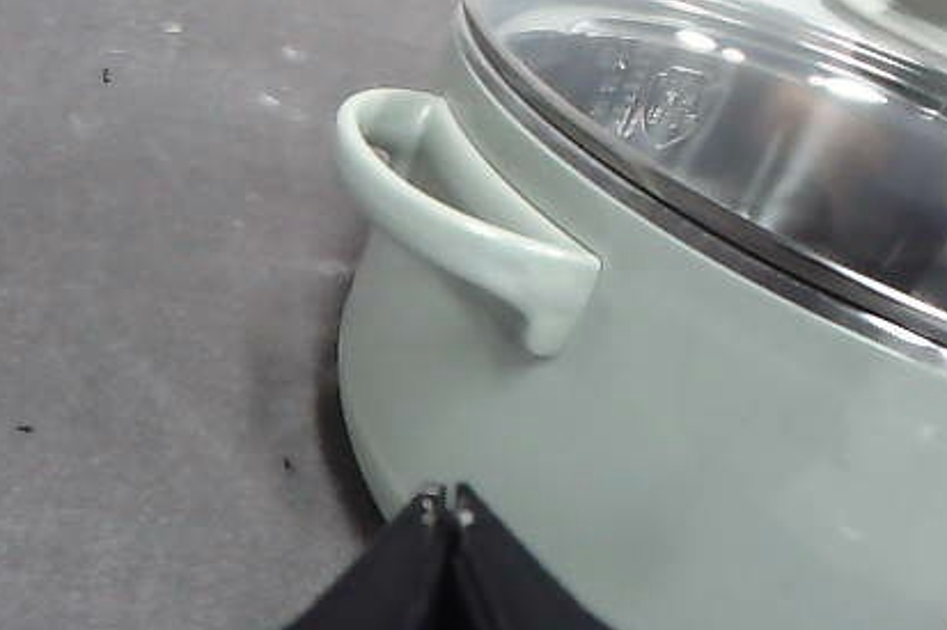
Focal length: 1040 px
Input: would 100 millimetres of forward travel leave the gripper short of the steamer @ (705, 447)
Write 1 for yes and 0 for no.
Output: 0
Input: Lateral shift needed to align the end effector with the steamer @ (705, 447)?
Output: 51 millimetres right
